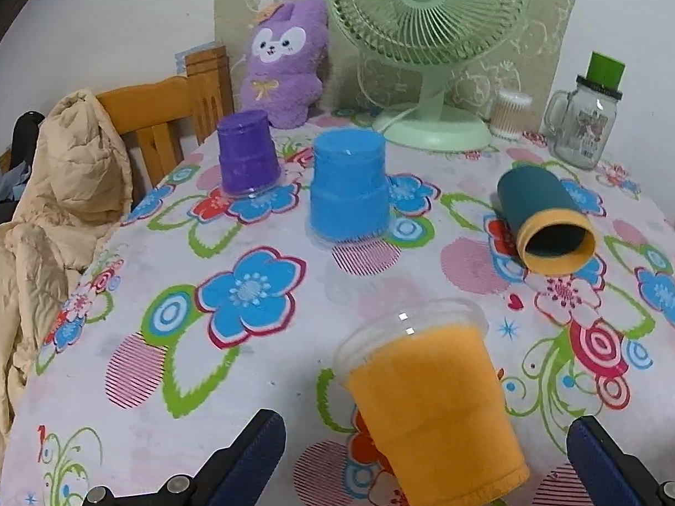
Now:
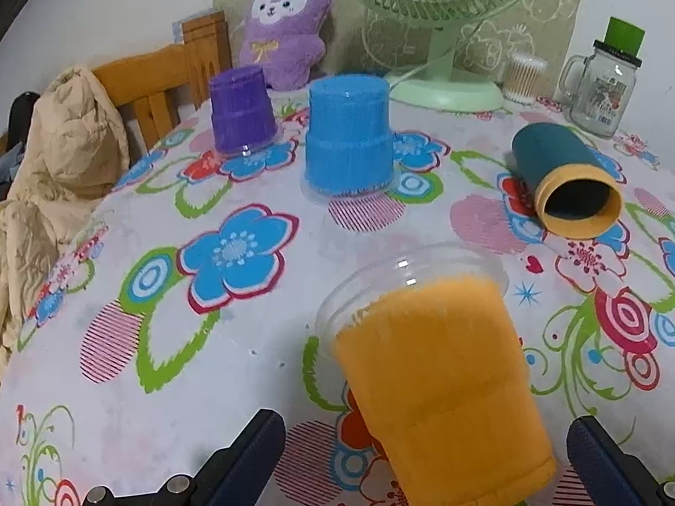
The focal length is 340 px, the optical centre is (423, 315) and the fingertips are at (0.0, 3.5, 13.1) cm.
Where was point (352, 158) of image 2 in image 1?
[354, 209]
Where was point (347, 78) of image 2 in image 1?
[347, 131]
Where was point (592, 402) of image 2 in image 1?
[565, 421]
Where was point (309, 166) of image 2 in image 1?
[314, 214]
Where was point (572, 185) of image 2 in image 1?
[549, 229]
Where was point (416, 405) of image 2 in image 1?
[414, 427]
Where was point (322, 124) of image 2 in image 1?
[326, 177]
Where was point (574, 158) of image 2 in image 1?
[553, 203]
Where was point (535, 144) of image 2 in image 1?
[518, 190]
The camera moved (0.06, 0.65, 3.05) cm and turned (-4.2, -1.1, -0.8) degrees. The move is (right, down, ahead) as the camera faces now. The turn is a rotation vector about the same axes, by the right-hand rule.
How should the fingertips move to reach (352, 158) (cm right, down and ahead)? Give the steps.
In image 1: (354, 209)
Lens distortion: too large to triangulate
Depth by eye ≈ 20.0 cm
Right of the camera ≈ -4.6 cm
Down from the camera ≈ -10.1 cm
Offset = (right, down, depth) - fingertips = (-4.6, -10.1, 20.0) - (0.0, 3.5, 13.1) = (-4.6, -13.6, 6.9) cm
Is that point where the fingertips would close? no
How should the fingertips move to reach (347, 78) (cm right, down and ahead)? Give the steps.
In image 1: (347, 131)
Lens distortion: too large to triangulate
Depth by eye ≈ 18.9 cm
Right of the camera ≈ -5.2 cm
Down from the camera ≈ -16.4 cm
Offset = (right, down, depth) - fingertips = (-5.2, -16.4, 18.9) - (0.0, 3.5, 13.1) = (-5.2, -19.9, 5.8) cm
Is that point where the fingertips would close? no
